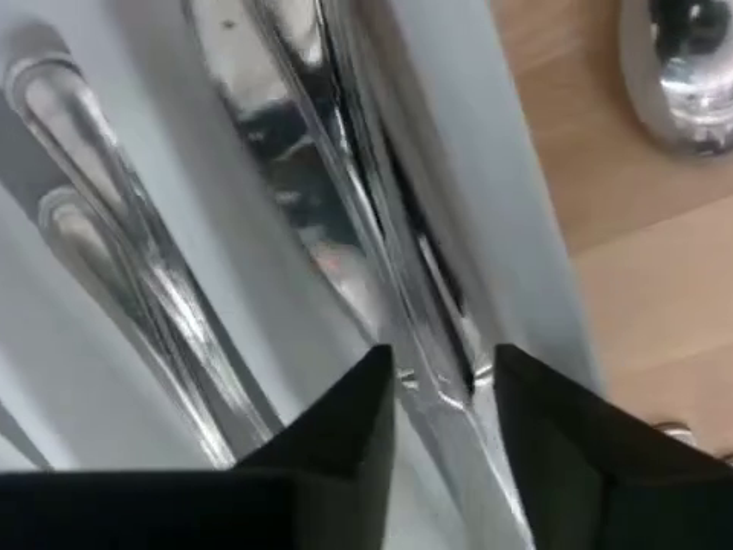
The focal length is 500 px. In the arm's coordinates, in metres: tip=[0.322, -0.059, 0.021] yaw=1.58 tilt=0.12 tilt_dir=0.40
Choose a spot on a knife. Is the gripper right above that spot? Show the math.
Knife: at (420, 327)
Where the gripper would land: (425, 306)
Error right in the image ≈ -0.002 m
Error up in the image ≈ -0.007 m
Image right, in the arm's axes = (cos(yaw), sin(yaw)) = (cos(1.58), sin(1.58)) = (-0.009, 1.000)
Image up, in the arm's axes = (-sin(yaw), cos(yaw)) = (-1.000, -0.009)
Move = error right · image right + error up · image up = -0.002 · (-0.009, 1.000) + (-0.007) · (-1.000, -0.009) = (0.007, -0.002) m
Goal = tip + move = (0.322, -0.059) + (0.007, -0.002) = (0.329, -0.061) m
Distance to move = √(0.007² + (-0.002)²) = 0.007 m
Lined up (within 0.02 m)? 0.007 < 0.02, so yes
